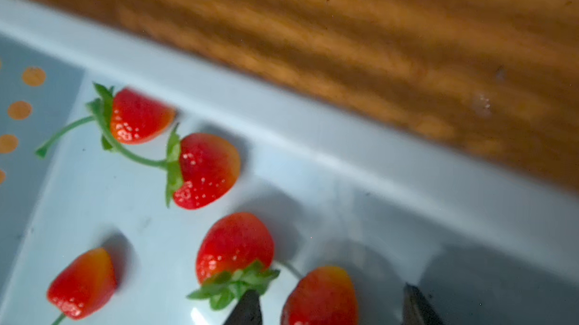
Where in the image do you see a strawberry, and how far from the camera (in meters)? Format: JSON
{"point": [320, 314], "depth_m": 0.09}
